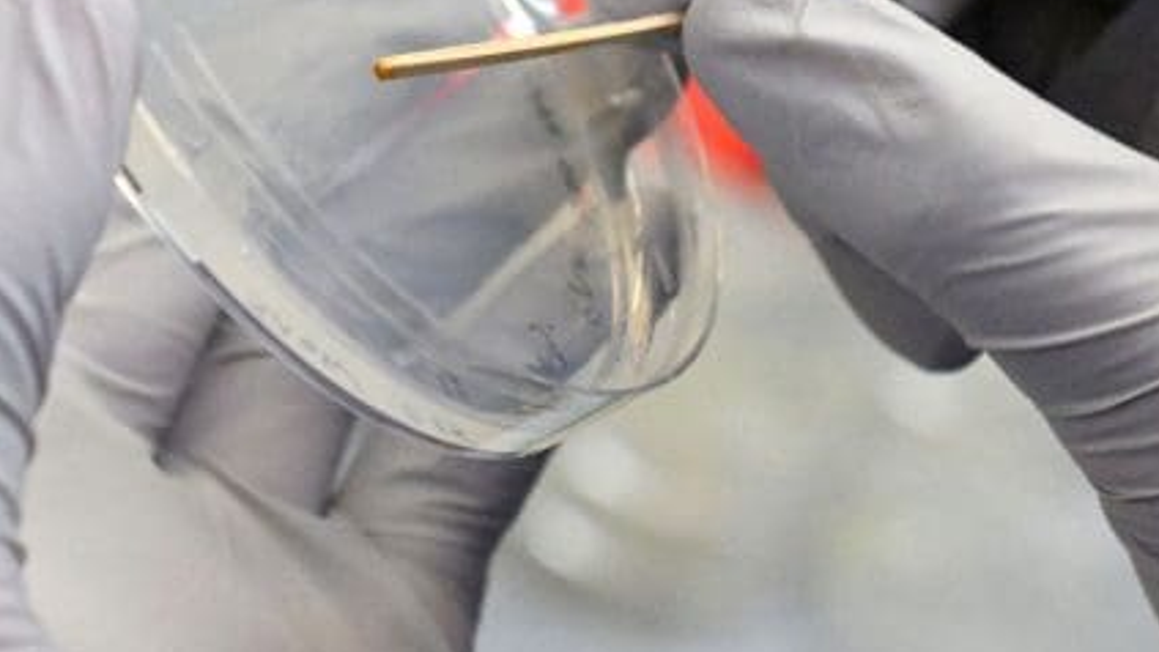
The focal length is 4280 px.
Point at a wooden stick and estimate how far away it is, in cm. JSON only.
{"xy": [524, 45], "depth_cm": 41.2}
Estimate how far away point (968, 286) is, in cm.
41.6
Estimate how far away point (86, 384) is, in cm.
44.8
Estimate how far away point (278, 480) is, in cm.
45.1
